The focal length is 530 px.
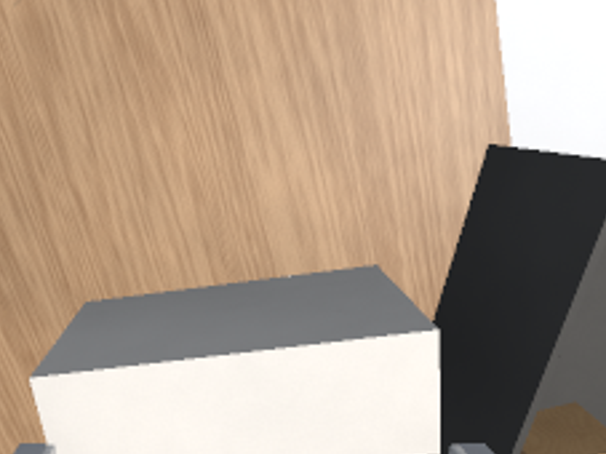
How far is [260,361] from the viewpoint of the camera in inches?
5.28

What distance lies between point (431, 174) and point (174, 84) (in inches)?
3.58

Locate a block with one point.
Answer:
(241, 380)

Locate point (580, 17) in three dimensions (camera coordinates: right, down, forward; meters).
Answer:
(0.082, -0.063, 0.190)

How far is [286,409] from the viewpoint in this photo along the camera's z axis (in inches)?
5.44

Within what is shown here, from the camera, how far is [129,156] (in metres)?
0.175

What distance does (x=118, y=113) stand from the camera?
172 mm

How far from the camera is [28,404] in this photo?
0.188 m

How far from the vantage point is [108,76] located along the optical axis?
169 mm

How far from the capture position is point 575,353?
0.693 feet

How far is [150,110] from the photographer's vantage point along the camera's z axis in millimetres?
174

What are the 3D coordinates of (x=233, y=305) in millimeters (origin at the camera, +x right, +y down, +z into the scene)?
(-24, 26, 167)
